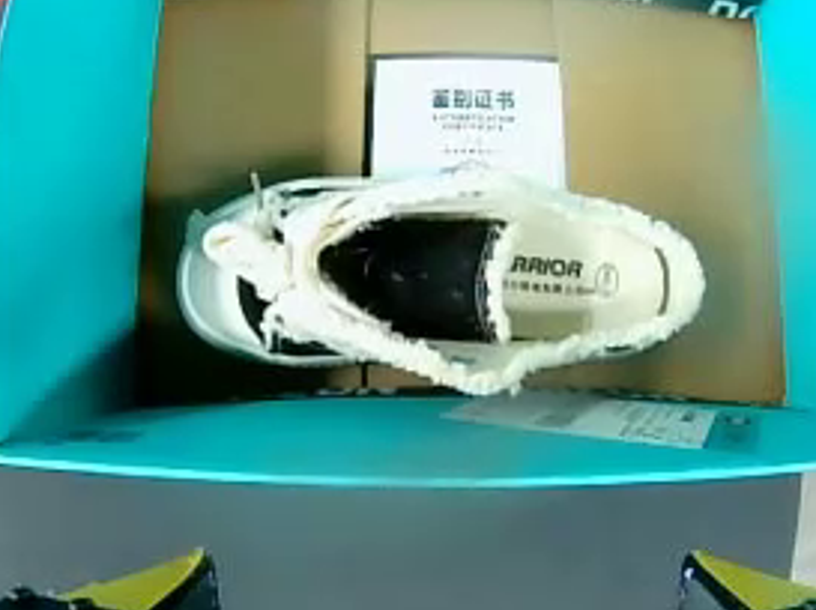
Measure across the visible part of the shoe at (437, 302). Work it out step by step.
Actual size: about 8.4 cm
Edges: (426, 377), (458, 170)
Apparent size = sqrt((458 - 426)^2 + (377 - 170)^2) = 209 px
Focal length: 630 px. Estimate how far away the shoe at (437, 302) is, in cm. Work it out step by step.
Distance from the camera = focal length * actual size / apparent size = 630 * 8.4 / 209 = 25.3 cm
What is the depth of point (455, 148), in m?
0.35
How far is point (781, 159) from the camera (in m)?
0.33
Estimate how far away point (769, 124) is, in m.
0.34
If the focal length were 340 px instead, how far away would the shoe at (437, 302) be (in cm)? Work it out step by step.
Distance from the camera = focal length * actual size / apparent size = 340 * 8.4 / 209 = 13.7 cm
